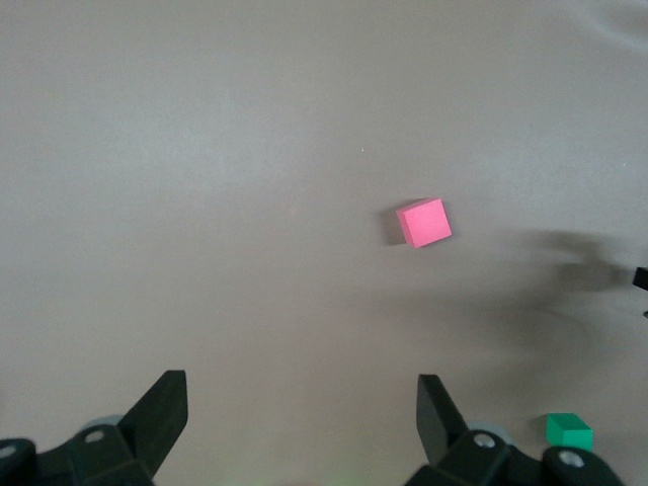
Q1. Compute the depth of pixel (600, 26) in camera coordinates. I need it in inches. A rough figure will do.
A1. 24in.

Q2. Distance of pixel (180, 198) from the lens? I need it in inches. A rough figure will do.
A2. 25in.

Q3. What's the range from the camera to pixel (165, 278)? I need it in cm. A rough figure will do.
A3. 66cm.

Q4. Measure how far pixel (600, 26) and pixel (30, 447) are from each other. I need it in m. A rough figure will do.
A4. 0.82m.

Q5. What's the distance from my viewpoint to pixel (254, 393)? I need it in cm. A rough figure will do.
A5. 69cm.

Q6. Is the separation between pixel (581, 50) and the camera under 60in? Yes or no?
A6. Yes.

